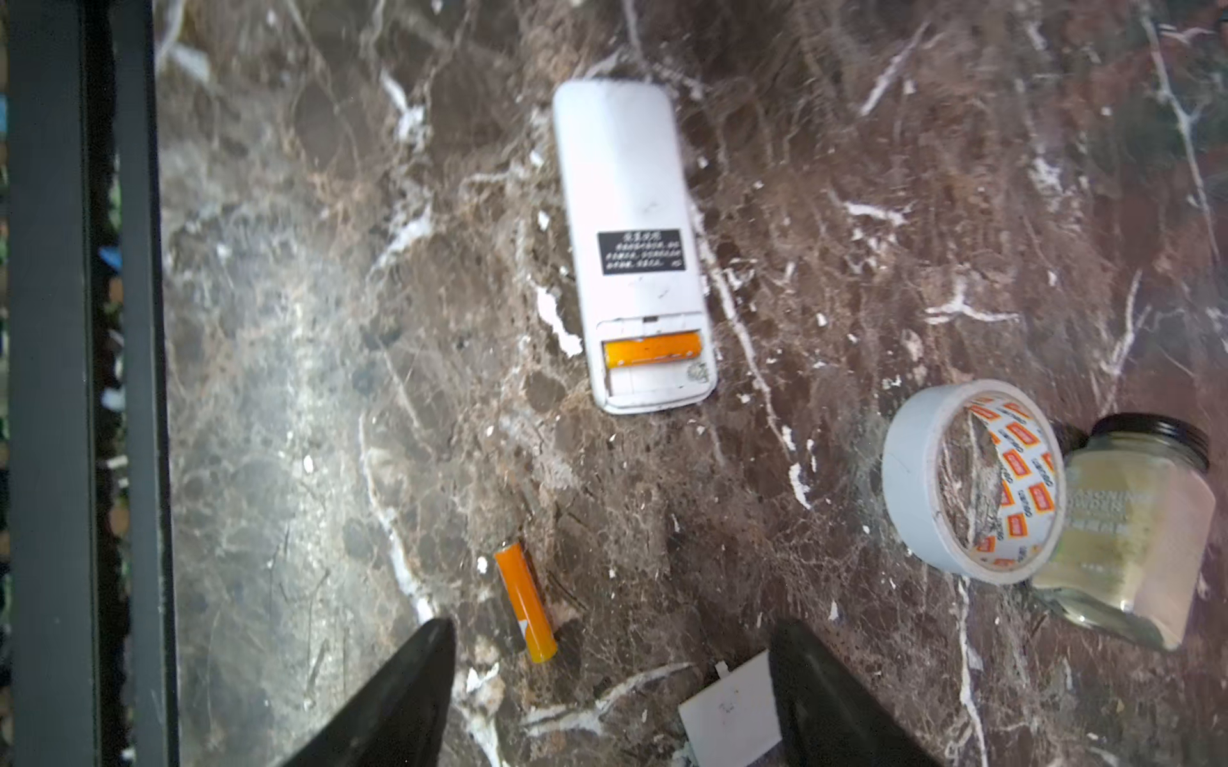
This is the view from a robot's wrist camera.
the lone remote major axis length:
134 millimetres.
the lone remote width:
53 millimetres.
the lone remote distance from viewpoint:
179 millimetres.
